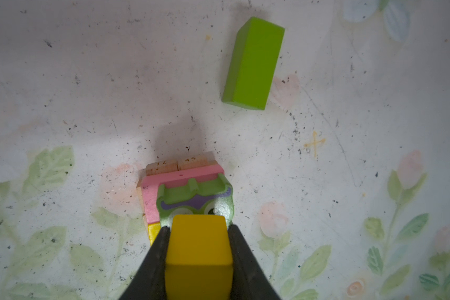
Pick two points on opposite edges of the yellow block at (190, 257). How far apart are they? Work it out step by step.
Real span ≈ 2.7 cm
Edges: (166, 257), (231, 257)
Span in pixels = 231 - 166 = 65 px
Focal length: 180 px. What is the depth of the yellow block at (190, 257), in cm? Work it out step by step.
Distance from the camera = focal length · real span / span in pixels = 180 · 2.7 / 65 = 7.5 cm
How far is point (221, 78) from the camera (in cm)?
16.4
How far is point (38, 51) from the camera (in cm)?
13.8
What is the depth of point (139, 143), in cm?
16.1
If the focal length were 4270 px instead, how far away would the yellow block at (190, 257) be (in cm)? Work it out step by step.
Distance from the camera = focal length · real span / span in pixels = 4270 · 2.7 / 65 = 177.4 cm
